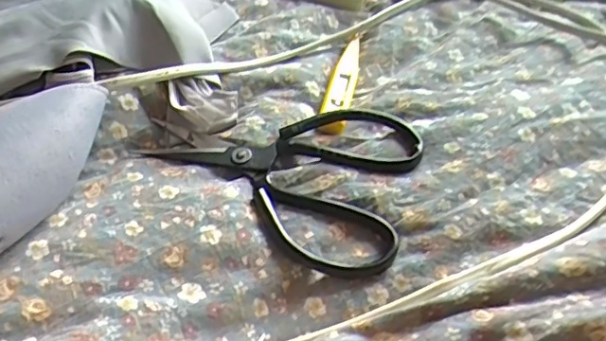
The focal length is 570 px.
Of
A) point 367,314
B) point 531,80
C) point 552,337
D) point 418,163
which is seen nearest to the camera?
point 552,337

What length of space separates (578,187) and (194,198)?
0.23 metres

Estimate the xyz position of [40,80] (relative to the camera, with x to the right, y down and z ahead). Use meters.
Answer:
(-0.164, -0.056, 0.359)

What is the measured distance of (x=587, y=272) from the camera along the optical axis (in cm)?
28.1

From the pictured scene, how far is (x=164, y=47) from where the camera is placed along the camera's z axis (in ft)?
1.27

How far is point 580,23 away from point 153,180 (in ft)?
1.12

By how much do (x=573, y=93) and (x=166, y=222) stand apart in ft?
0.91

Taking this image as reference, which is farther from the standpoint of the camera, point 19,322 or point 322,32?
point 322,32

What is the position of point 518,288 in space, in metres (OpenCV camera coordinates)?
(0.105, 0.057, 0.279)

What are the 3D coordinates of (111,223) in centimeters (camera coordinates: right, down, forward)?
(-10.5, 2.9, 31.3)

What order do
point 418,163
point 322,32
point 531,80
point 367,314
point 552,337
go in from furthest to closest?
point 322,32
point 531,80
point 418,163
point 367,314
point 552,337

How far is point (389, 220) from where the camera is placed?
1.086 feet

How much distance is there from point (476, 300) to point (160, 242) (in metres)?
0.17

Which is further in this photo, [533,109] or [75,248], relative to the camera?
[533,109]

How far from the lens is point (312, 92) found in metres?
0.41

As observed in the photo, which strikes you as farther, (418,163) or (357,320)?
(418,163)

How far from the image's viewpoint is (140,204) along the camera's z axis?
0.32m

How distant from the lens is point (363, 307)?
300mm

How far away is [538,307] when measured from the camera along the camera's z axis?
0.895 ft

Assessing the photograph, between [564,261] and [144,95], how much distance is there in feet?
0.90

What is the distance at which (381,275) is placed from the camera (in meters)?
0.31

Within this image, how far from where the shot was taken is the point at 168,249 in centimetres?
30.9

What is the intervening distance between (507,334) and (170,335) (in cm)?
16.2
